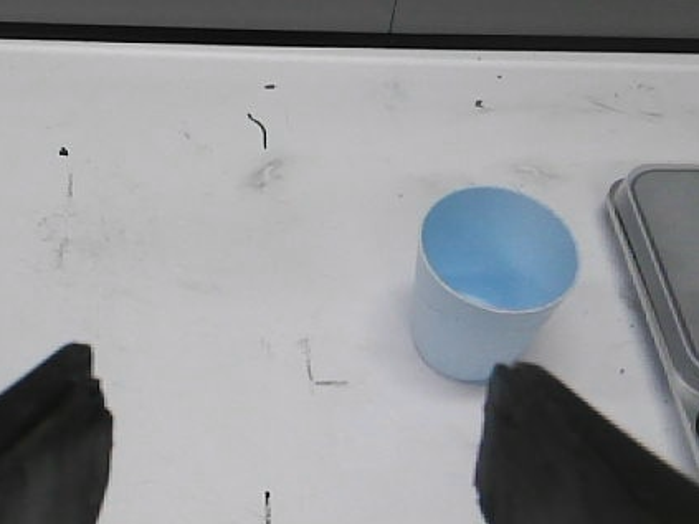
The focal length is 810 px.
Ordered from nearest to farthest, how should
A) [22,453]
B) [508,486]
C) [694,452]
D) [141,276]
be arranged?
[22,453], [508,486], [694,452], [141,276]

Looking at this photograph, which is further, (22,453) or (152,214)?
(152,214)

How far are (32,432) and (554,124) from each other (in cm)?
51.5

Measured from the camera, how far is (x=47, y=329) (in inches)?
16.65

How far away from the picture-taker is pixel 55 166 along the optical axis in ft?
1.617

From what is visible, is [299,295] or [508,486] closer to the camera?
[508,486]

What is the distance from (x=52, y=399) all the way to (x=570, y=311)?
1.327ft

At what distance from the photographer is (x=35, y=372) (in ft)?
0.333

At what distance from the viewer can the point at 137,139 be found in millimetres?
514

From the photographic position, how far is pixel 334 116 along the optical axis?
21.43 inches

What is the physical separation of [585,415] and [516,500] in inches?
0.61

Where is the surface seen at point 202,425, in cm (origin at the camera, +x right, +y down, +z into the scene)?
(-7.2, 8.0, 40.0)

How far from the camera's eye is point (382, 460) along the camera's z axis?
1.314 feet

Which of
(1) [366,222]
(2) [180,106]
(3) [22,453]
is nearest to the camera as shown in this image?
(3) [22,453]

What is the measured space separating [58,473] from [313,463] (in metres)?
0.311

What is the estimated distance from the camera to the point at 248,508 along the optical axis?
379 mm

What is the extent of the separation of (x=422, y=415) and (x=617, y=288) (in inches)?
5.75

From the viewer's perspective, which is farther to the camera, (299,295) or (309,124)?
(309,124)

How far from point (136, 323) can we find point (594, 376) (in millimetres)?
245

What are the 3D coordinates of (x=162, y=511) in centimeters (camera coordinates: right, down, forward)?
(-8.5, 11.4, 37.4)

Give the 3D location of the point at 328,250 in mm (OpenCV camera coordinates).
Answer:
(-13, -7, 475)

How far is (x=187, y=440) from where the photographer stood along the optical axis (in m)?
0.395

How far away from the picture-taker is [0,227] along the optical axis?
18.14 inches
